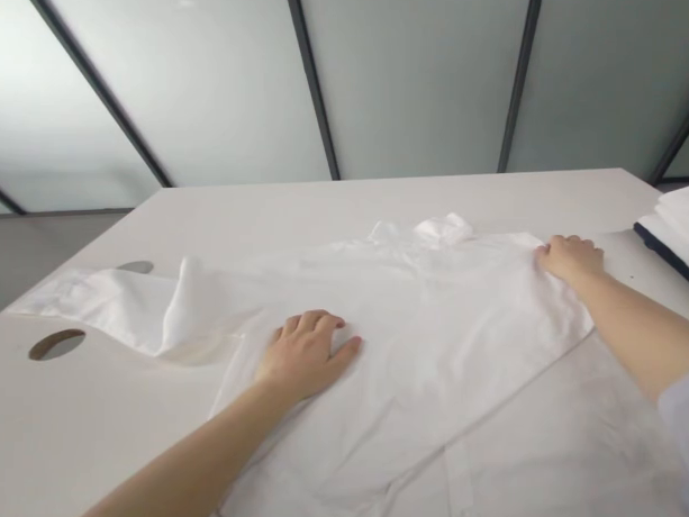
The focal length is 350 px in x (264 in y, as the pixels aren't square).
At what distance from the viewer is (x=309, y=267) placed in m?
0.606

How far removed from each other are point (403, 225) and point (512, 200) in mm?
277

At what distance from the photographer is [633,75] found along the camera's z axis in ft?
4.588

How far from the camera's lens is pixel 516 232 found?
60.6 cm

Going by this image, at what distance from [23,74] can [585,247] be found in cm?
247.7

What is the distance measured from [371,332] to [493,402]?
177 mm

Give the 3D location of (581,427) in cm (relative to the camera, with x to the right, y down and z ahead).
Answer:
(23.5, 22.3, 32.1)

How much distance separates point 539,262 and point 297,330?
389mm

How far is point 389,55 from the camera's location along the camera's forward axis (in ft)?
5.493

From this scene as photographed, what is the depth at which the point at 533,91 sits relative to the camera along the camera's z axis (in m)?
1.558

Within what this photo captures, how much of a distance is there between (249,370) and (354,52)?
1887 millimetres

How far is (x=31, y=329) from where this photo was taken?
0.596 metres

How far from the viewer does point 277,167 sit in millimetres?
2030

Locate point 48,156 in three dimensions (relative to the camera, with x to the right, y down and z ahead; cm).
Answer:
(-157.6, -75.2, 219.1)

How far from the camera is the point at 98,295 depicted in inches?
24.23

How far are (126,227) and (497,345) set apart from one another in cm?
79.6

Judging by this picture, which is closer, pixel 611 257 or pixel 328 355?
pixel 328 355

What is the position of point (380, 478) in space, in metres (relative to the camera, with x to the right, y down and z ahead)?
(0.035, 0.256, 0.319)

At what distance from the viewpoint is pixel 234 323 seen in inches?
20.31

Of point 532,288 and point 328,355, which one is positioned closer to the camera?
point 328,355
